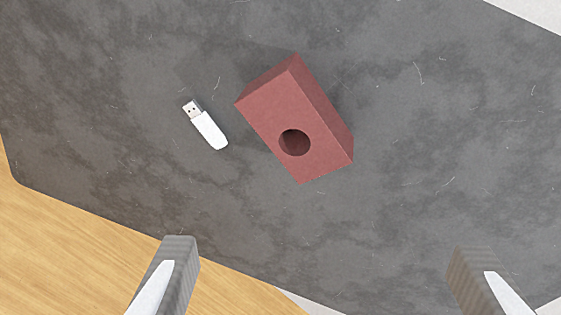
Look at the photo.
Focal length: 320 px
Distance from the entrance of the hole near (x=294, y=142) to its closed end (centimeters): 3.0 centimetres
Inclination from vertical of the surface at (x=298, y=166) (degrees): 90°
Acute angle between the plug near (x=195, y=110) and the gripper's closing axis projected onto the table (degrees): 58°
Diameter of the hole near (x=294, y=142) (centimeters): 2.3 centimetres
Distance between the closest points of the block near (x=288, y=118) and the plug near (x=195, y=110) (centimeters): 4.4 centimetres
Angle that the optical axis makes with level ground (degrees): 52°
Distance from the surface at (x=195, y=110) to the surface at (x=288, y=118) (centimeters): 8.7 centimetres
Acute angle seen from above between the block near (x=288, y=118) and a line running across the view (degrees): 54°
